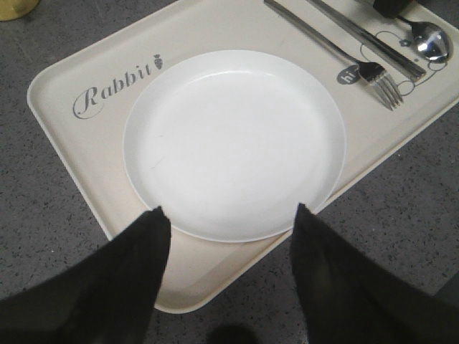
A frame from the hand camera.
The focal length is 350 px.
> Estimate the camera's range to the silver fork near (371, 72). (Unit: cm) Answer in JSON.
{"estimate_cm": 32.9}
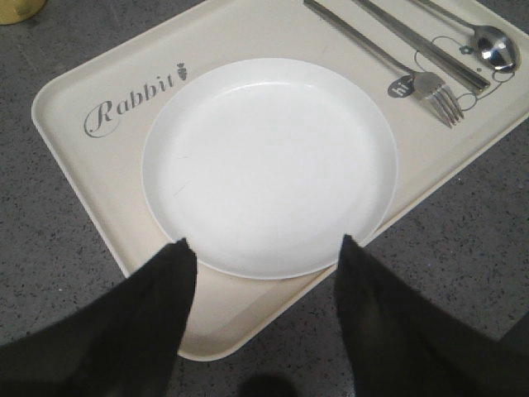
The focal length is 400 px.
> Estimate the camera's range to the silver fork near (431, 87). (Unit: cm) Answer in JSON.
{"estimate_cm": 33.1}
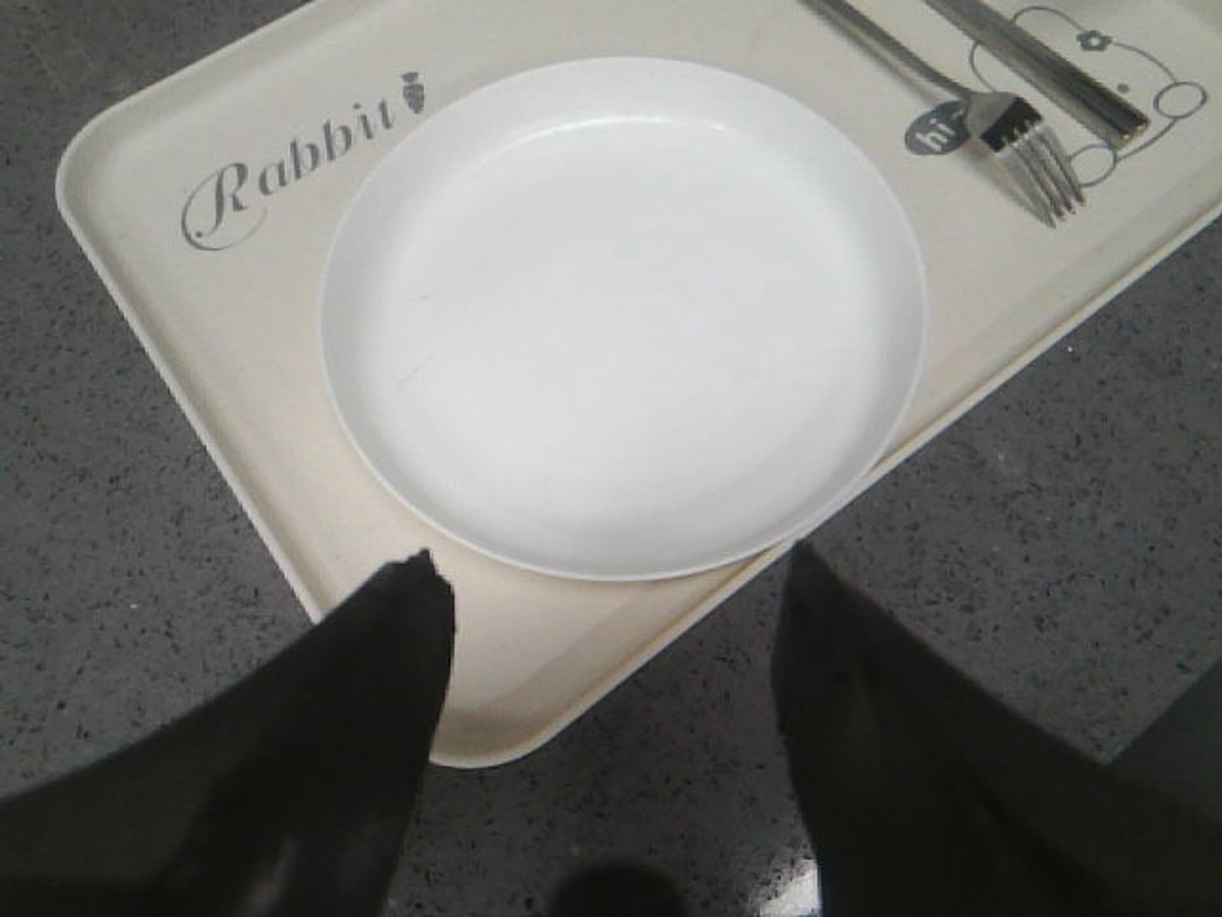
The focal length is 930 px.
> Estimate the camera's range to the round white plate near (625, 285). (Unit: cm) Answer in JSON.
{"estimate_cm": 30.6}
